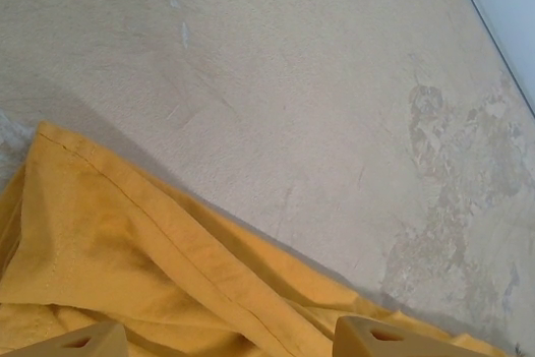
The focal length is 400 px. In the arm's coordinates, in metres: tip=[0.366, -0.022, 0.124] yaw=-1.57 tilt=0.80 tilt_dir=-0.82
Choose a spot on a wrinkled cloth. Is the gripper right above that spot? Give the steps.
Wrinkled cloth: pixel (158, 286)
Spot straight below the gripper: (100, 283)
Gap right in the image ≈ 0.029 m
Gap up in the image ≈ -0.005 m
Image right, in the arm's axes = (cos(yaw), sin(yaw)) = (cos(-1.57), sin(-1.57)) = (0.001, -1.000)
Image up, in the arm's axes = (-sin(yaw), cos(yaw)) = (1.000, 0.001)
Move = gap right × image right + gap up × image up = 0.029 × (0.001, -1.000) + (-0.005) × (1.000, 0.001) = (-0.005, -0.029) m
New position = tip + move = (0.366, -0.022) + (-0.005, -0.029) = (0.361, -0.051) m
Distance to move = √((-0.005)² + (-0.029)²) = 0.029 m
Lined up (within 0.02 m)? 0.029 ≥ 0.02, so no
